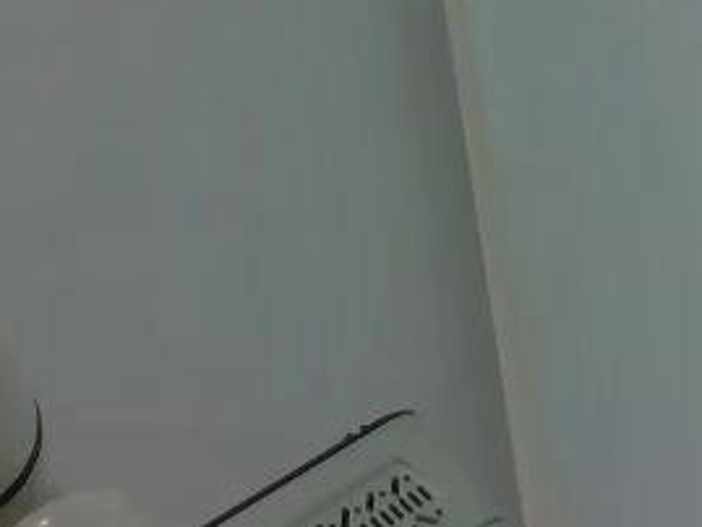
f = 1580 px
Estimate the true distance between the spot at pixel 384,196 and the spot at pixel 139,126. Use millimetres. 153
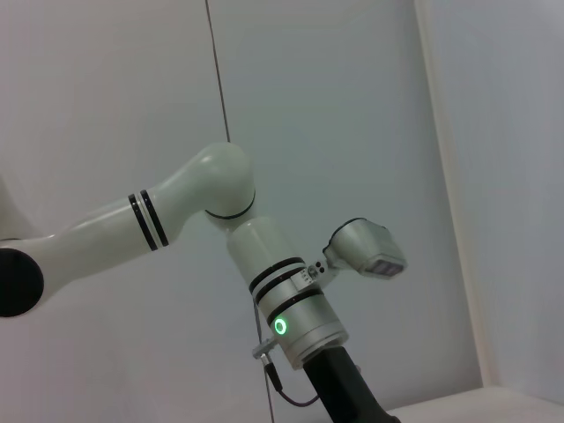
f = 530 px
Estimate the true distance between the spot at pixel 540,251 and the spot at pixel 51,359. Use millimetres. 661
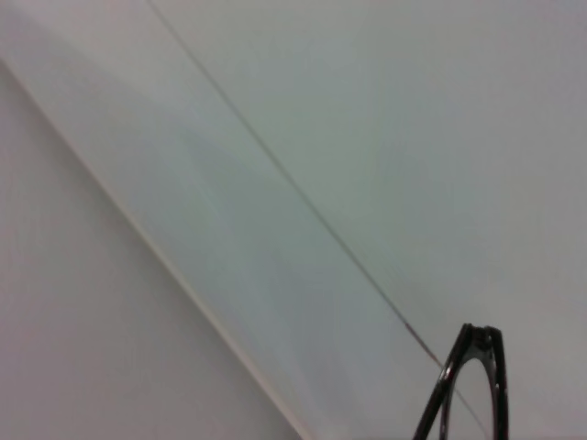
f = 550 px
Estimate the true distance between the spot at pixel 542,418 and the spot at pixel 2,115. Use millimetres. 763
